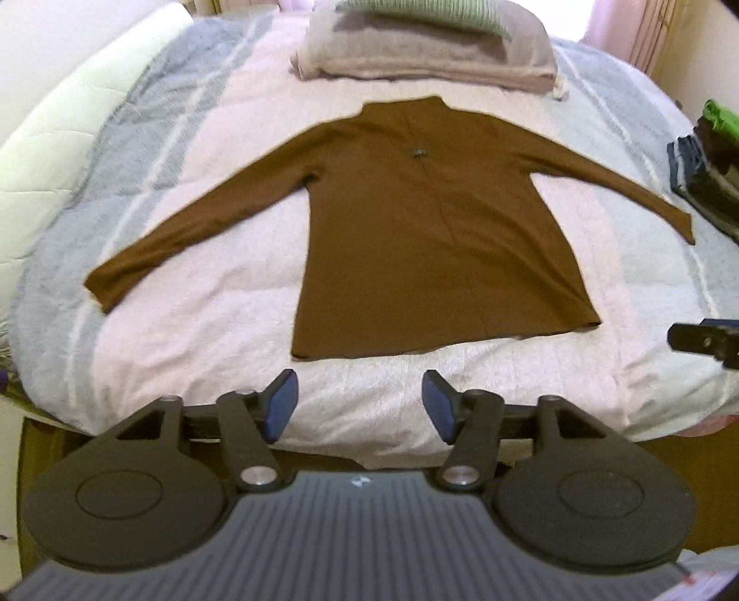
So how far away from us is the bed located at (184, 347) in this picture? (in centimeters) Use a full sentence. Measured from the camera, the bed located at (184, 347) is 44.1 centimeters away.
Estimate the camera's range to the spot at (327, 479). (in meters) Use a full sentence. In camera coordinates, the spot at (327, 479) has a depth of 0.063 meters.
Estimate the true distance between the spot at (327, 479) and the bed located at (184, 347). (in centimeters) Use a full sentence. The real-world distance between the spot at (327, 479) and the bed located at (184, 347) is approximately 45.0 centimeters.
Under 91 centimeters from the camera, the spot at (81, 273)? Yes
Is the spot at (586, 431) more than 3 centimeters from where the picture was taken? Yes
